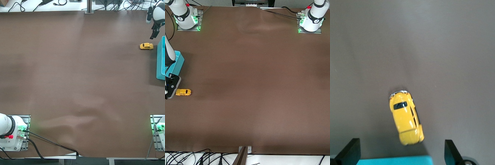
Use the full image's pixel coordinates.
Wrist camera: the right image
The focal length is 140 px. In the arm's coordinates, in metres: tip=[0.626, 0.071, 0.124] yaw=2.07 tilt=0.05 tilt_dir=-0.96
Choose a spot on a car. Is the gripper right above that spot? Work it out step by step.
Car: pixel (406, 118)
Going straight down, the gripper lands at: (409, 116)
Error right in the picture ~ -0.007 m
Error up in the picture ~ -0.004 m
Picture right, in the arm's axes = (cos(yaw), sin(yaw)) = (cos(2.07), sin(2.07)) = (-0.479, 0.878)
Picture up, in the arm's axes = (-sin(yaw), cos(yaw)) = (-0.878, -0.479)
Move = error right * picture right + error up * picture up = -0.007 * (-0.479, 0.878) + (-0.004) * (-0.878, -0.479) = (0.007, -0.004) m
Goal = tip + move = (0.626, 0.071) + (0.007, -0.004) = (0.633, 0.067) m
Distance to move = sqrt(0.007**2 + (-0.004)**2) = 0.008 m
Lined up (within 0.02 m)? 0.008 < 0.02, so yes
